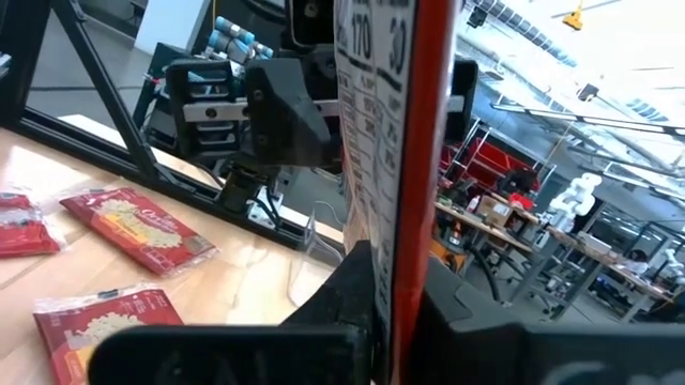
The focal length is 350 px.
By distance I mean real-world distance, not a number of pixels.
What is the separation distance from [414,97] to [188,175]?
25.42 inches

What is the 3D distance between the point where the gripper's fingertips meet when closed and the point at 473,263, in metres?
3.885

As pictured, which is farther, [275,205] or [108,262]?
[275,205]

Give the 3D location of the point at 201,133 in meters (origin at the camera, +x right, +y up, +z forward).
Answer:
(-0.086, 0.037, 0.207)

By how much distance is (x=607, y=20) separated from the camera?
3667 mm

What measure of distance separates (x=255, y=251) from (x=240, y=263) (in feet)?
0.169

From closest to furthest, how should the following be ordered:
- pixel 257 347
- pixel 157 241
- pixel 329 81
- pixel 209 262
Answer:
pixel 257 347, pixel 329 81, pixel 157 241, pixel 209 262

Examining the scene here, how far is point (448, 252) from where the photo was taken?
3200 millimetres

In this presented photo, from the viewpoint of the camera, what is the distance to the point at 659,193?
4587mm

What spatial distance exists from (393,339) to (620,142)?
597.7 cm

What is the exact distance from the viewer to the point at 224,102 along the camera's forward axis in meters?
0.201

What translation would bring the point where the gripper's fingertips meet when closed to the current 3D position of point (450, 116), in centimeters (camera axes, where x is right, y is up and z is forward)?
(6.0, 7.1, 12.0)

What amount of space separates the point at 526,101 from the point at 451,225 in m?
2.589

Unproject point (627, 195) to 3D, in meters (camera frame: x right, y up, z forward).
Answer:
(3.876, -0.013, 4.672)

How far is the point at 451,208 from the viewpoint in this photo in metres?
3.279

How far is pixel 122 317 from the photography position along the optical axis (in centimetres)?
30.6

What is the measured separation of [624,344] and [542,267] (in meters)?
4.061

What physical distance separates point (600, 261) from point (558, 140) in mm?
2070

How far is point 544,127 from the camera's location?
4.759m

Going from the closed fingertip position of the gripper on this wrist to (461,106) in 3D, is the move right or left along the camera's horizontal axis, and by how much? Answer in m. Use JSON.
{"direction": "right", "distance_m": 0.065}

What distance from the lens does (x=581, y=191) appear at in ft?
10.229

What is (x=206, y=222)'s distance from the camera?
0.553 metres

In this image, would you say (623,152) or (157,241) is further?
(623,152)

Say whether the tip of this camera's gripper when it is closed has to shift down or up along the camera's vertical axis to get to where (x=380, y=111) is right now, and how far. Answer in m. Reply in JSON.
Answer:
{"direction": "up", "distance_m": 0.034}

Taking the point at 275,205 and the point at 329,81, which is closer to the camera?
the point at 329,81

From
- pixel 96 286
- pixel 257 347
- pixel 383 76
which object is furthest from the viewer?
pixel 96 286

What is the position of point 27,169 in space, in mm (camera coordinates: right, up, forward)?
(-420, 33, 453)
